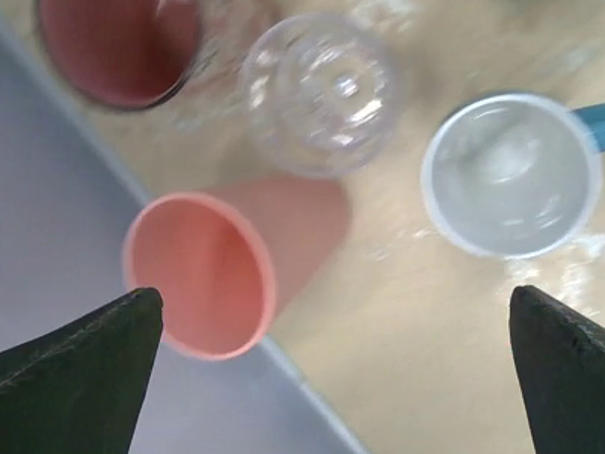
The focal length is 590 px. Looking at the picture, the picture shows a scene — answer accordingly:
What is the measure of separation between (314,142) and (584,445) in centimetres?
31.6

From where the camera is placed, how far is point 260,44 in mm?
361

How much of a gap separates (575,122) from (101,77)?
233 mm

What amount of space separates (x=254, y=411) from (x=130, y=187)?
7.41 inches

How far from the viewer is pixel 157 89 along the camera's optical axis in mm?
313

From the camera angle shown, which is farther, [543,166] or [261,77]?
[261,77]

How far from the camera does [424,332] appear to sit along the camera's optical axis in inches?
16.57

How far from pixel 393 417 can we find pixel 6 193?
1.022 feet

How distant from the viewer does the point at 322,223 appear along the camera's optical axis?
36.5cm

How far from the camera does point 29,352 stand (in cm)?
10.5

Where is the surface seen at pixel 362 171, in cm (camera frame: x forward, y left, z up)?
(39.7, -4.2, 3.8)

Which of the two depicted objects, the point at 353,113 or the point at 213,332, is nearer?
the point at 213,332

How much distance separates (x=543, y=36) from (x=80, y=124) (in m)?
0.330

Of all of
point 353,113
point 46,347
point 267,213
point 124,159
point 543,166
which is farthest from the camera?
point 124,159

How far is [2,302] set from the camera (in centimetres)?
34.7

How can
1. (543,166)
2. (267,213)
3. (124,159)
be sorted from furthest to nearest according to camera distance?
(124,159) > (543,166) > (267,213)

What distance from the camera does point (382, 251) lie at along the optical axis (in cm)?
41.0

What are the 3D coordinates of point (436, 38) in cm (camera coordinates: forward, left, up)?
(35.7, -8.4, 11.9)

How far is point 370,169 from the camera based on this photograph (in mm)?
395

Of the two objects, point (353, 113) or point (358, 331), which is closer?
point (353, 113)

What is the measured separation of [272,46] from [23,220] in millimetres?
193

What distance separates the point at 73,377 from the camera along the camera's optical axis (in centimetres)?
10.8

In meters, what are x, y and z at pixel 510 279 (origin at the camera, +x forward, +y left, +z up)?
(0.392, -0.143, -0.036)
